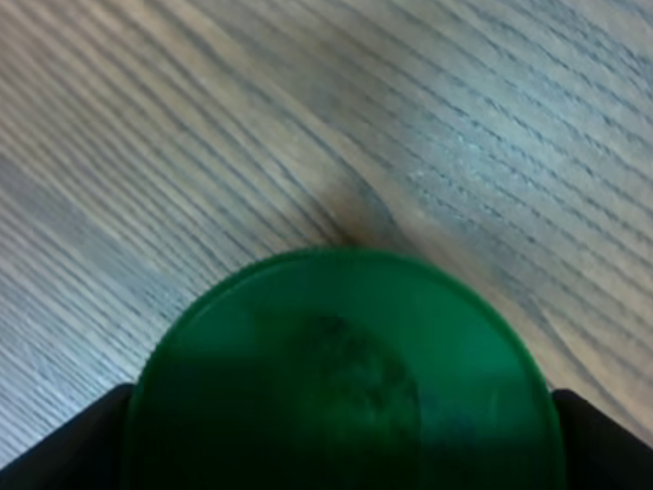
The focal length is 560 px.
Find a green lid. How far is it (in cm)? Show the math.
Pixel: (340, 404)
Edges: (137, 387), (544, 385)
Size in the image = sqrt((544 - 137)^2 + (387 - 385)^2) = 407 px
True size: about 5.8 cm
Depth = focal length * true size / size in the image = 560 * 5.8 / 407 = 8.0 cm
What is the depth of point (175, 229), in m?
0.176
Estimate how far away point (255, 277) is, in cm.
8.2
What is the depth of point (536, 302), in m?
0.178
